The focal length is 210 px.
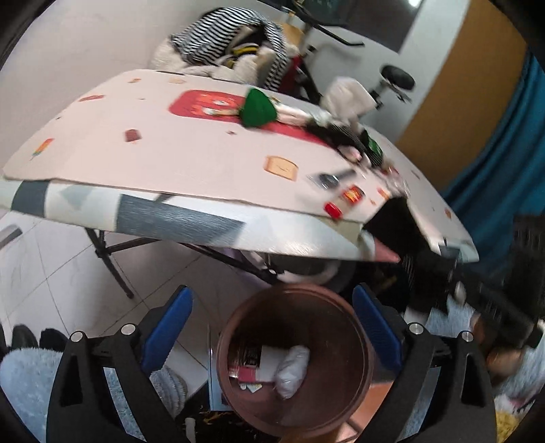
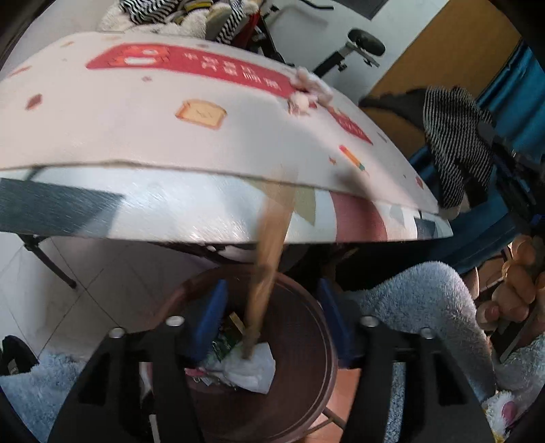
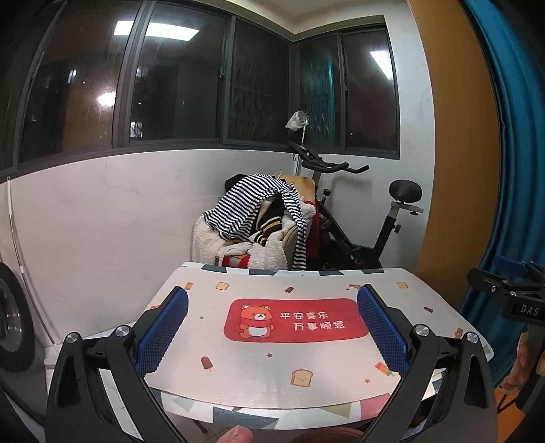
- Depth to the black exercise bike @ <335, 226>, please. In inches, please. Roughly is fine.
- around 54 inches
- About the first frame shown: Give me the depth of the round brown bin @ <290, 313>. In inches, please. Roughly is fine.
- around 16 inches
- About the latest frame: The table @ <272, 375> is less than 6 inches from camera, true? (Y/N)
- N
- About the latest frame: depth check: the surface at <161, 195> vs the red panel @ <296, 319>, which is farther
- the surface at <161, 195>
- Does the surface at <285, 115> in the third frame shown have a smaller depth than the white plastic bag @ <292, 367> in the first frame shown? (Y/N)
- N
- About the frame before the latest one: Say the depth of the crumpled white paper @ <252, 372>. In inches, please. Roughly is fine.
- around 13 inches
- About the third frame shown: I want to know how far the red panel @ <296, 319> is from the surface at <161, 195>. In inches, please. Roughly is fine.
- around 38 inches
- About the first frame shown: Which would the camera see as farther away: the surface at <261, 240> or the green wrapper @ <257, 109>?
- the green wrapper @ <257, 109>
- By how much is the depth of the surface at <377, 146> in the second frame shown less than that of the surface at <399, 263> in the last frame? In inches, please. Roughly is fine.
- 37 inches
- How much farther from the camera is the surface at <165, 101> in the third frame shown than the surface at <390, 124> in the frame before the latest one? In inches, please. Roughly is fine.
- 17 inches
